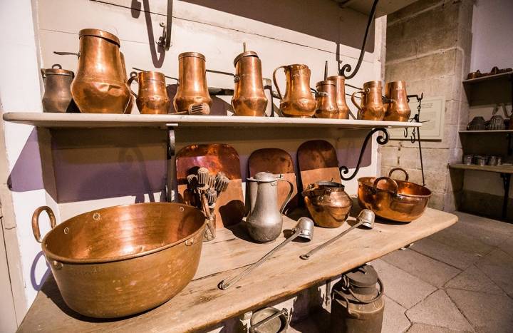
the point at <192, 96> depth (from camera) (millimeters): 948
range to the copper jug @ <100, 74> (millimeters): 794
measured depth of the pewter coffee pot @ <265, 207> (millimeters): 1036
